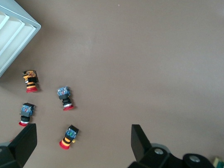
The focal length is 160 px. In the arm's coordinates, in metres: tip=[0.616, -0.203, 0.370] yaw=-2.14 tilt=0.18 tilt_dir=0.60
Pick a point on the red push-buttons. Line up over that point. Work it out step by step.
Red push-buttons: at (65, 97)
Where the gripper would land: (110, 88)
Error right in the image ~ -0.145 m
Error up in the image ~ -0.026 m
Image right, in the arm's axes = (cos(yaw), sin(yaw)) = (cos(-2.14), sin(-2.14)) = (-0.539, -0.842)
Image up, in the arm's axes = (-sin(yaw), cos(yaw)) = (0.842, -0.539)
Move = error right * image right + error up * image up = -0.145 * (-0.539, -0.842) + (-0.026) * (0.842, -0.539) = (0.056, 0.136) m
New position = tip + move = (0.616, -0.203) + (0.056, 0.136) = (0.672, -0.067) m
Distance to move = sqrt(0.056**2 + 0.136**2) = 0.147 m
Lined up to begin with (within 0.02 m)? 0.147 >= 0.02, so no
